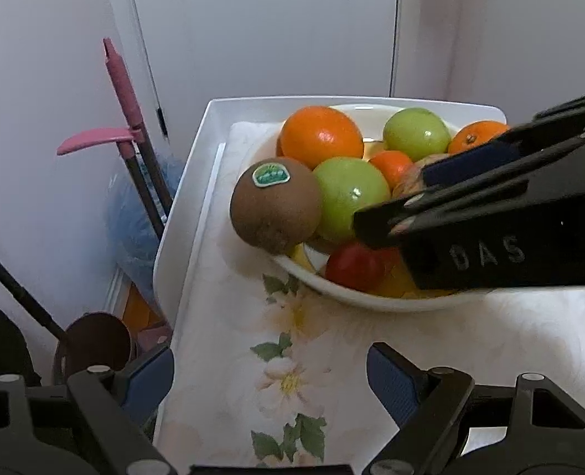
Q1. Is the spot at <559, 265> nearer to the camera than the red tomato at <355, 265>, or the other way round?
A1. spot at <559, 265>

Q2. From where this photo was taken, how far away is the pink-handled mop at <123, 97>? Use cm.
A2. 43

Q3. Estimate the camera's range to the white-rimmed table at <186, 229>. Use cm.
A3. 26

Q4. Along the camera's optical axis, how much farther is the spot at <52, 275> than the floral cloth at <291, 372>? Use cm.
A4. 58

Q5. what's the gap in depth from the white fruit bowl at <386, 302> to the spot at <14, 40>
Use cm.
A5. 41

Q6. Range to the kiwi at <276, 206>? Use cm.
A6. 20

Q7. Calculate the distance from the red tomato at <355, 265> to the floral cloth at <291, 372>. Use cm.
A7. 7

